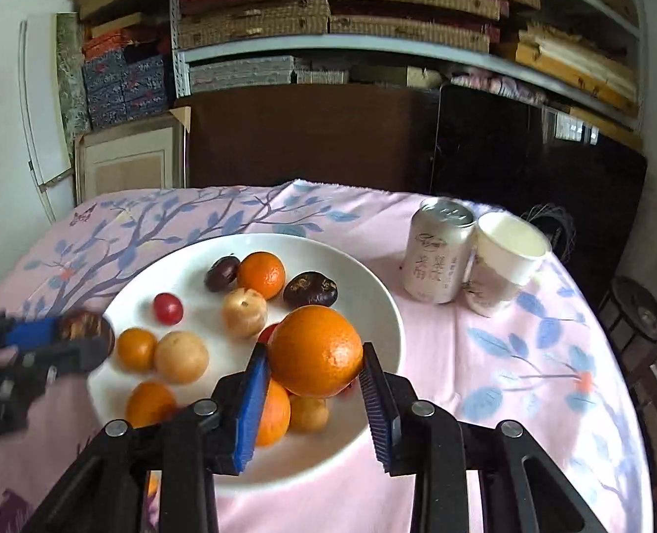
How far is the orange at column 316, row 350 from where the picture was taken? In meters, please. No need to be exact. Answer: Looks like 0.10 meters.
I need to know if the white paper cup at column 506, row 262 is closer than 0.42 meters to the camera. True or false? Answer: true
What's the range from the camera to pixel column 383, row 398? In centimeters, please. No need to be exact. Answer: The camera is 8 centimeters from pixel column 383, row 398.
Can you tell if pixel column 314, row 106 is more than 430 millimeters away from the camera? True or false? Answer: true
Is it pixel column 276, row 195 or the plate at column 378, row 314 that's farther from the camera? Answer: The more distant is pixel column 276, row 195.
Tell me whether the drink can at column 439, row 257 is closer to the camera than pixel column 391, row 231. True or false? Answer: true
